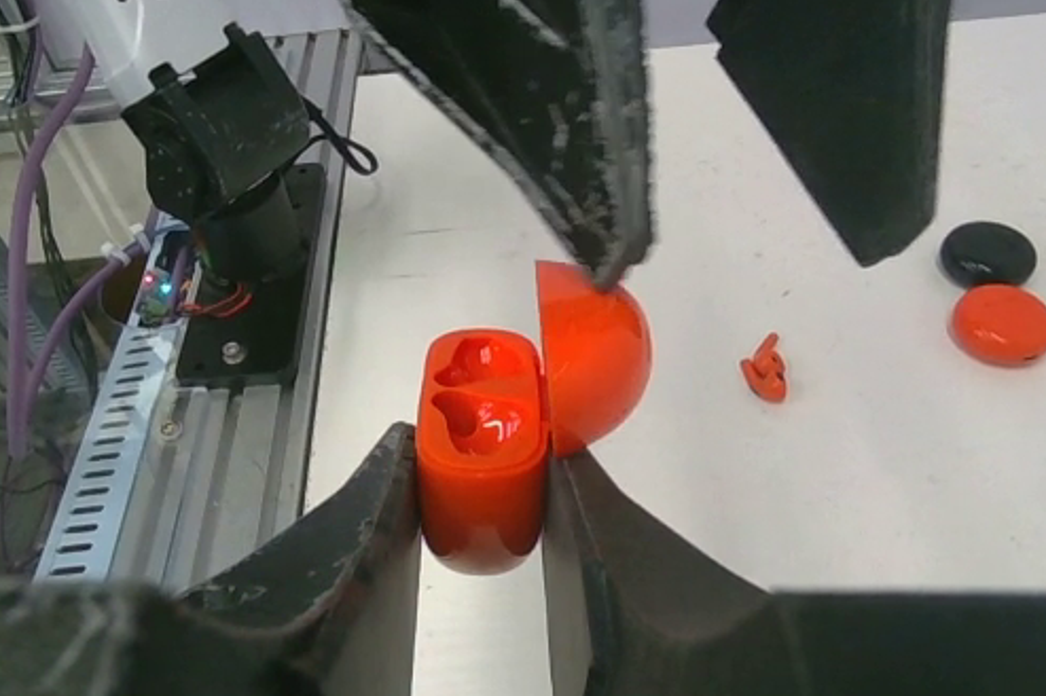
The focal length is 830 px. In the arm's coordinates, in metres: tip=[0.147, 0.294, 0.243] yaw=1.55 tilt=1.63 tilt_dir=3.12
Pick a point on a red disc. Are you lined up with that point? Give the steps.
Red disc: pixel (1004, 326)
Spot straight below the gripper: (484, 441)
Gap right in the image ≈ 0.252 m
Gap up in the image ≈ 0.211 m
Image right, in the arm's axes = (cos(yaw), sin(yaw)) = (cos(1.55), sin(1.55)) = (0.021, 1.000)
Image up, in the arm's axes = (-sin(yaw), cos(yaw)) = (-1.000, 0.021)
Move = gap right × image right + gap up × image up = 0.252 × (0.021, 1.000) + 0.211 × (-1.000, 0.021) = (-0.206, 0.256) m
Goal = tip + move = (0.147, 0.294) + (-0.206, 0.256) = (-0.059, 0.550) m
Distance to move = √((-0.206)² + 0.256²) = 0.329 m
Lined up (within 0.02 m)? 0.329 ≥ 0.02, so no
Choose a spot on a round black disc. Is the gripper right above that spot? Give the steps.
Round black disc: pixel (981, 252)
Spot straight below the gripper: (484, 441)
Gap right in the image ≈ 0.262 m
Gap up in the image ≈ 0.266 m
Image right, in the arm's axes = (cos(yaw), sin(yaw)) = (cos(1.55), sin(1.55)) = (0.021, 1.000)
Image up, in the arm's axes = (-sin(yaw), cos(yaw)) = (-1.000, 0.021)
Move = gap right × image right + gap up × image up = 0.262 × (0.021, 1.000) + 0.266 × (-1.000, 0.021) = (-0.260, 0.268) m
Goal = tip + move = (0.147, 0.294) + (-0.260, 0.268) = (-0.113, 0.562) m
Distance to move = √((-0.260)² + 0.268²) = 0.373 m
Lined up (within 0.02 m)? 0.373 ≥ 0.02, so no
